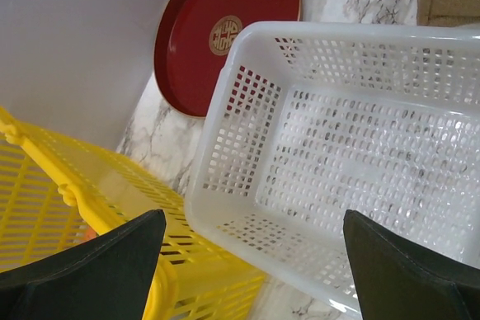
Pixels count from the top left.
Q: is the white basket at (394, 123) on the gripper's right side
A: yes
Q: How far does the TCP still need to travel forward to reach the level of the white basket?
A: 219 mm
